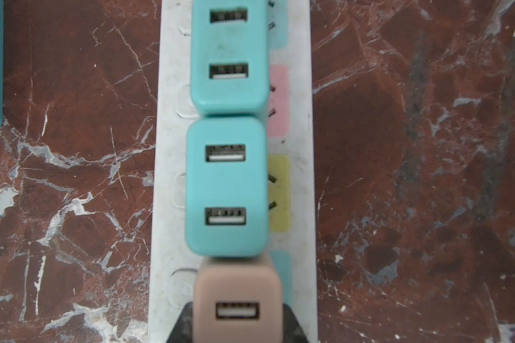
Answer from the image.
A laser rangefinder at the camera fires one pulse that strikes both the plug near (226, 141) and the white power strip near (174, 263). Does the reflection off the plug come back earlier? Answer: yes
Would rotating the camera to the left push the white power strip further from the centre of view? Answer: no
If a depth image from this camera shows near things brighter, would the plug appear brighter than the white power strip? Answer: yes
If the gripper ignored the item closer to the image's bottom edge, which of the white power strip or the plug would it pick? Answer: the plug
